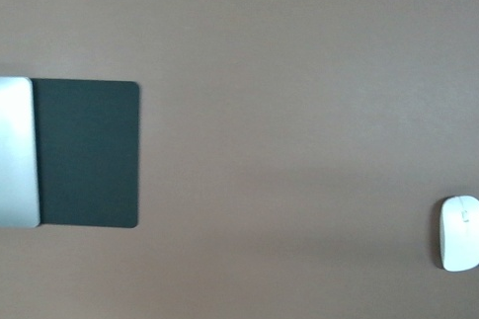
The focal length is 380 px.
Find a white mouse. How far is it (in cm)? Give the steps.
Pixel: (462, 219)
Edge pixels: (464, 196), (464, 270)
Apparent span = 270 - 196 = 74 px
True span: about 10.9 cm
Distance from the camera = focal length * true span / apparent span = 380 * 10.9 / 74 = 56.0 cm
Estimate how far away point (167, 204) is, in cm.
56.1
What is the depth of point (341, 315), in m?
0.591
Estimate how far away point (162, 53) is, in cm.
51.6
